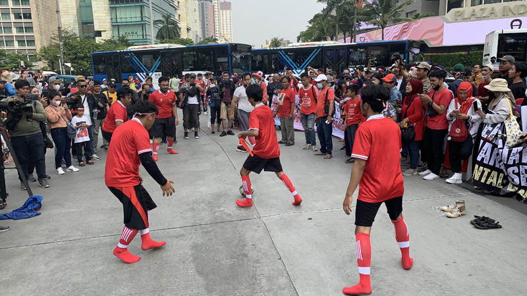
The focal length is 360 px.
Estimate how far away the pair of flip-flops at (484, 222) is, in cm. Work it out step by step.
Endpoints: (470, 222), (501, 224)
Actual size ≈ 37.8 cm
Apparent size = √((501 - 470)² + (224 - 222)²) = 31 px
Depth = focal length · actual size / apparent size = 360 · 37.8 / 31 = 439.0 cm
